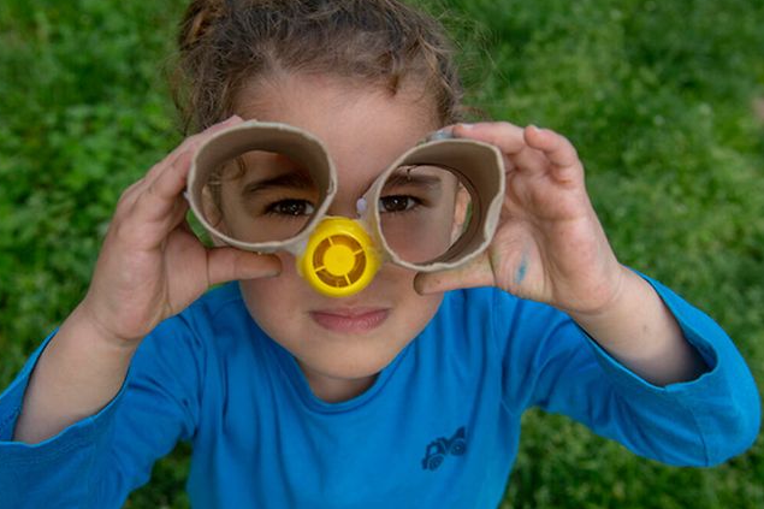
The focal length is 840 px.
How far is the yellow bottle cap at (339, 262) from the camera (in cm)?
34.7
